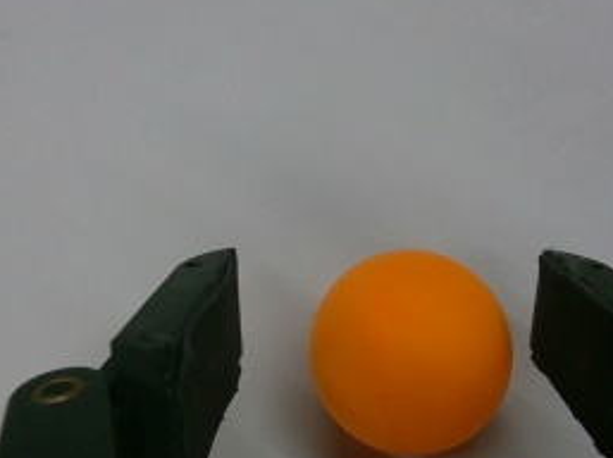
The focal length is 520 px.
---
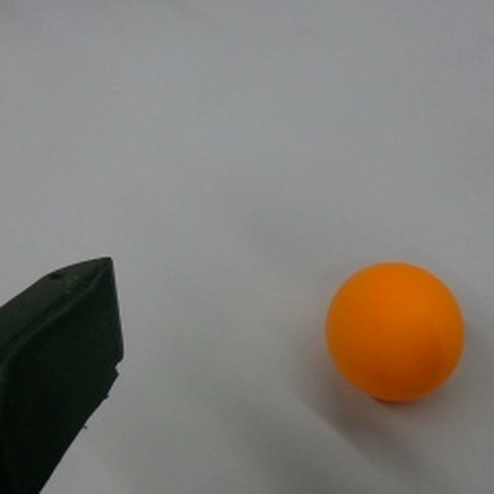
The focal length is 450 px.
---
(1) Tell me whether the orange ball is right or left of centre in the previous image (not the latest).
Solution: right
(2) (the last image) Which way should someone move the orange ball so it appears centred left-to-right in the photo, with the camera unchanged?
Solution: left
